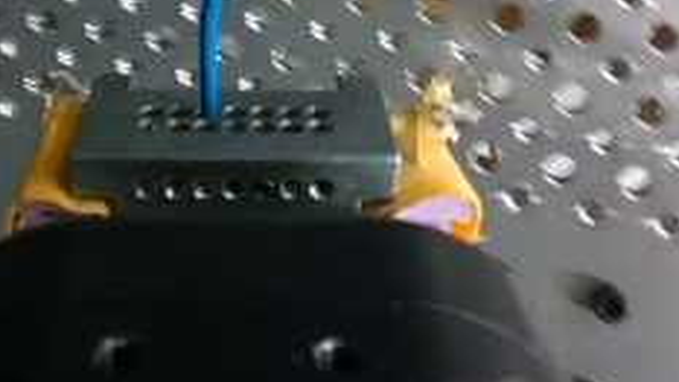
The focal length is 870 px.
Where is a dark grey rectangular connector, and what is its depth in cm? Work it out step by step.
Pixel: (295, 153)
Edges: (74, 145), (394, 145)
Apparent span = 394 - 74 = 320 px
Physical span ≈ 4.2 cm
Distance = focal length · physical span / apparent span = 870 · 4.2 / 320 = 11.4 cm
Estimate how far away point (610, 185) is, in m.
0.246
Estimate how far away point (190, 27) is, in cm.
26.9
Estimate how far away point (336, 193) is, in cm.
11.3
